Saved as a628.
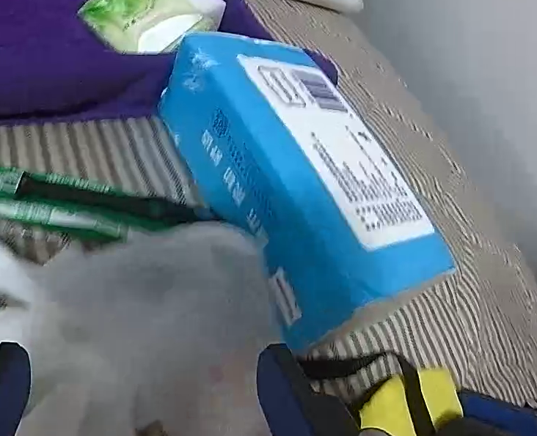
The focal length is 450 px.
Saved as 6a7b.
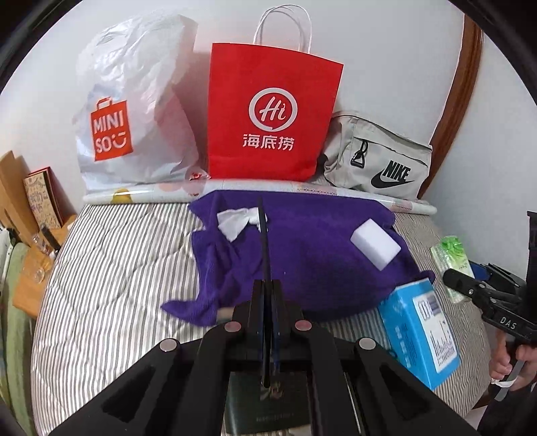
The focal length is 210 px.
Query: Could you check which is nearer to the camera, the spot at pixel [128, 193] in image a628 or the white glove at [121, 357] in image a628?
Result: the white glove at [121, 357] in image a628
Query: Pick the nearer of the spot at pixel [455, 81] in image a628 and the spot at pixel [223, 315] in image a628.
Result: the spot at pixel [223, 315] in image a628
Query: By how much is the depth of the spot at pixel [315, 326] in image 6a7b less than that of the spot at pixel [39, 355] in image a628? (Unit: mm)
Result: 43mm
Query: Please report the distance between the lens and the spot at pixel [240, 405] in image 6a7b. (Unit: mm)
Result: 119mm
